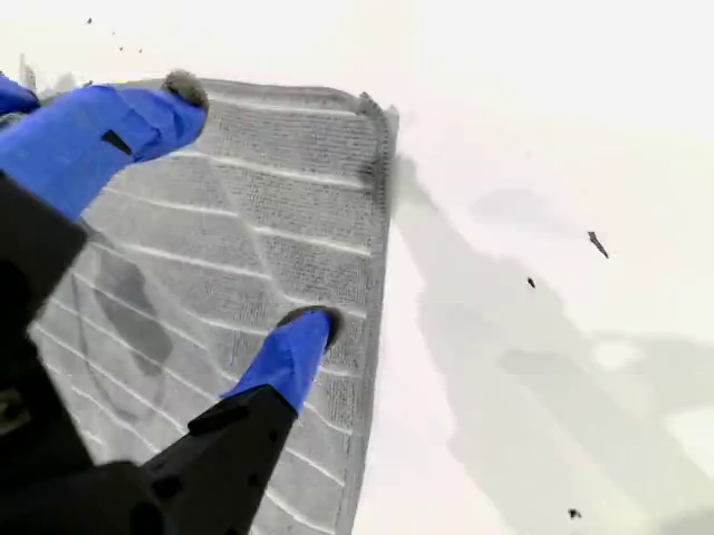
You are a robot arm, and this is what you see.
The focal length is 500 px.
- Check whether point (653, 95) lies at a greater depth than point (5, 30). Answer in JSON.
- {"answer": false}
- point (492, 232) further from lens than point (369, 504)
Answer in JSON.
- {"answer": false}
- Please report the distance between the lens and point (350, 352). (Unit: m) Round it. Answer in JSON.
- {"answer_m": 0.20}
